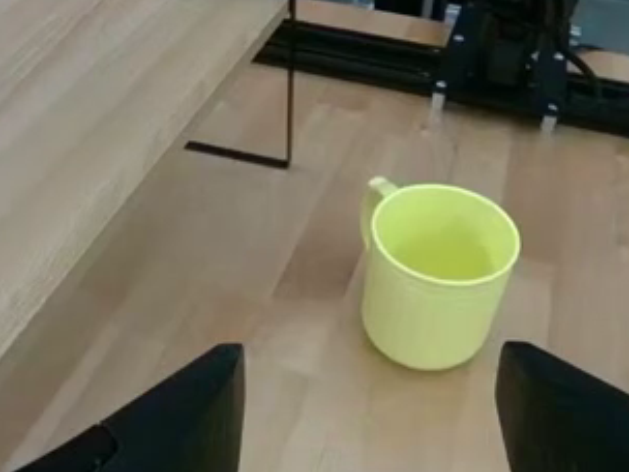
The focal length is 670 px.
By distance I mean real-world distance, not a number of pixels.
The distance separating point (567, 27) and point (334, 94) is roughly 23 centimetres.
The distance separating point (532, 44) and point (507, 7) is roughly 4 centimetres.
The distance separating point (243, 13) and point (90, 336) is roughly 25 centimetres.
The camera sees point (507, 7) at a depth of 62 centimetres.
